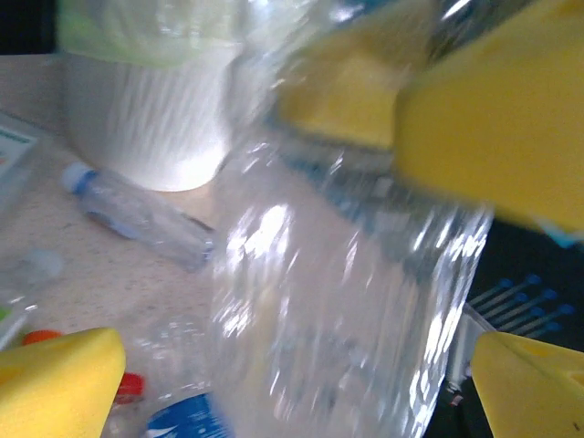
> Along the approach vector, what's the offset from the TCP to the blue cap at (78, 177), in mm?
The blue cap at (78, 177): 315 mm.
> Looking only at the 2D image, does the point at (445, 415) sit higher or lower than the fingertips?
The point at (445, 415) is lower in the 2D image.
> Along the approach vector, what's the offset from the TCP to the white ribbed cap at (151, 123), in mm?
The white ribbed cap at (151, 123): 325 mm.
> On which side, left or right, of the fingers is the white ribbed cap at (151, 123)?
My answer: left.
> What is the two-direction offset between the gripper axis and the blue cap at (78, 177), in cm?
Go 25.5 cm left and 7.1 cm down.
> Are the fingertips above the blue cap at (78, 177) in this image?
No.
